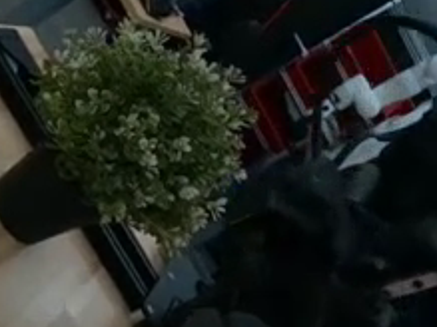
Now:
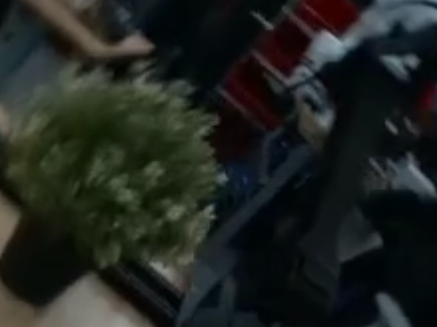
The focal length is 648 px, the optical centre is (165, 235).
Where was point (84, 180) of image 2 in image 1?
[113, 131]
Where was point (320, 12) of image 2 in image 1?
[358, 57]
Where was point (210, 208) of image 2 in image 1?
[221, 201]
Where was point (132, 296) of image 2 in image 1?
[110, 262]
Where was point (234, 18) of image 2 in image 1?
[273, 34]
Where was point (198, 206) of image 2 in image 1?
[210, 195]
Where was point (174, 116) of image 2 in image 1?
[219, 100]
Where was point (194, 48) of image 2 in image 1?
[225, 49]
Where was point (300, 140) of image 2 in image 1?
[301, 170]
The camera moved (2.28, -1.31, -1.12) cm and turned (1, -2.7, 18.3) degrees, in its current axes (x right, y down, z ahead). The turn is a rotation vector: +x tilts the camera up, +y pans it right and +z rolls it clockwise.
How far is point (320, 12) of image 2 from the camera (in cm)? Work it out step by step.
Same point in image 1: (358, 57)
Lens distortion: small
Without the rotation = (358, 57) rotated by (-1, 2.7, -18.3) degrees = (325, 10)
Shift in x = 325 - 320 = 5 px, too small to triangulate
Depth ~ 410.0 cm
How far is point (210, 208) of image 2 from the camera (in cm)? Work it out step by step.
Same point in image 1: (221, 201)
Lens distortion: small
Without the rotation = (221, 201) rotated by (-1, 2.7, -18.3) degrees = (240, 191)
Shift in x = 240 - 210 = 30 px
Pixels from centre = 240 - 165 = 75 px
Depth = (focal length * move right - pixels from centre * move ahead) / shift = (648 * 2.28 - 75 * (-1.12)) / 30 = (1477.44 - (-84)) / 30 = 1561.44 / 30 = 52.0 cm
